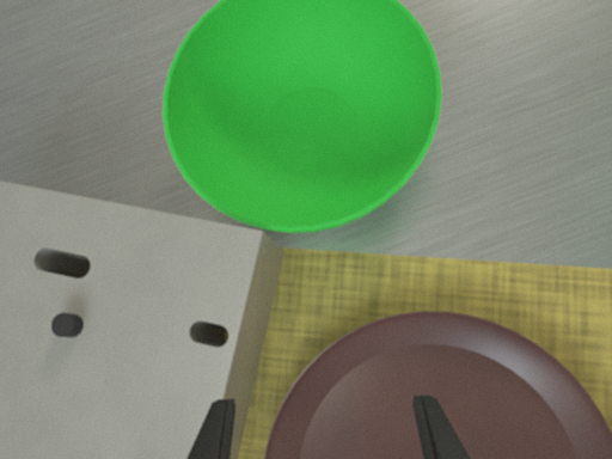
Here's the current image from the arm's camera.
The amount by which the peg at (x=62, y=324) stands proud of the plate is 0.011 metres.
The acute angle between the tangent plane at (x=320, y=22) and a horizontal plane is 58 deg.
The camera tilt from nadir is 15 deg.
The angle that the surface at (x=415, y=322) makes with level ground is 40 deg.
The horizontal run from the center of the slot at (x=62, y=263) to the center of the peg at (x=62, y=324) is 0.040 metres.
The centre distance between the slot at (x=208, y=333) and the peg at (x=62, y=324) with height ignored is 0.084 metres.
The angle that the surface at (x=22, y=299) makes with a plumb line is 90 deg.
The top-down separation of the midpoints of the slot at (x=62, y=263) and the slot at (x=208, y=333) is 0.104 metres.
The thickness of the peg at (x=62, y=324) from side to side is 0.014 metres.
